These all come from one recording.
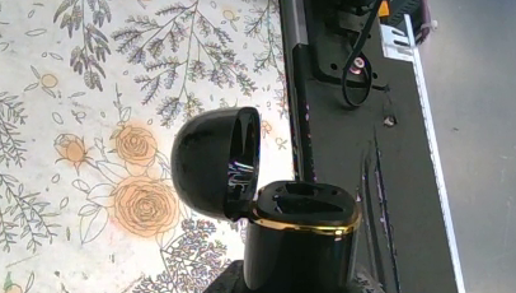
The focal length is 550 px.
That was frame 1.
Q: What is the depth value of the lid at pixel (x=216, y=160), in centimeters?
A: ~10 cm
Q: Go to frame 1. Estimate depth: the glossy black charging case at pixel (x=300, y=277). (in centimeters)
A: ~10 cm
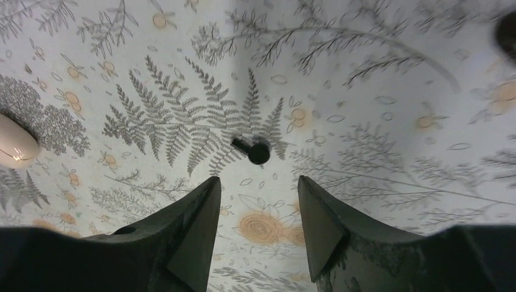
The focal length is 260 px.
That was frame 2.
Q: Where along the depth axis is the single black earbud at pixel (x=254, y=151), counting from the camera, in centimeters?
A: ~19 cm
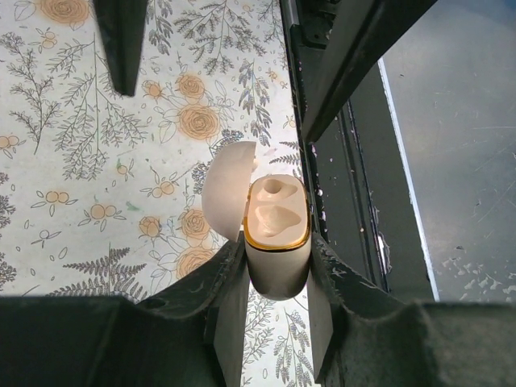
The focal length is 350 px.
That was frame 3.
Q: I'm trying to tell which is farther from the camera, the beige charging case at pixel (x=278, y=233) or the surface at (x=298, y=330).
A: the surface at (x=298, y=330)
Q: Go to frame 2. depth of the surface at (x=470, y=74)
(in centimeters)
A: ~14 cm
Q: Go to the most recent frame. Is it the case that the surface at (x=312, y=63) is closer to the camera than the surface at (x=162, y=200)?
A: no
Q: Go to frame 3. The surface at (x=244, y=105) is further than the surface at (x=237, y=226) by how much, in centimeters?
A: ~27 cm
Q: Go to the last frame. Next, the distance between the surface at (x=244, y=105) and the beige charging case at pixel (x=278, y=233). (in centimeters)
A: ~29 cm
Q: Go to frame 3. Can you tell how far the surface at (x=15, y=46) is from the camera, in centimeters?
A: ~33 cm
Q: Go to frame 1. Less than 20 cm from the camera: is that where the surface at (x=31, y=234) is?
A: no
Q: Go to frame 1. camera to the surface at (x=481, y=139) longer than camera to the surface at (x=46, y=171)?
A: yes
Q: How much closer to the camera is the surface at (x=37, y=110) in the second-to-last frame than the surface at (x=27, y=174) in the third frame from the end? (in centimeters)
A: 10 cm
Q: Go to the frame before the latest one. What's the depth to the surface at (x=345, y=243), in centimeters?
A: ~7 cm
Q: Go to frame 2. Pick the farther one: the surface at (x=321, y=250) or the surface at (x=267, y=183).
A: the surface at (x=267, y=183)
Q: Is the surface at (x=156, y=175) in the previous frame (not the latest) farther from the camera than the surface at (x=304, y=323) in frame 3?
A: no
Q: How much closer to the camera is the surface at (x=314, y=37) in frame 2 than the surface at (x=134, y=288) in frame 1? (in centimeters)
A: 17 cm
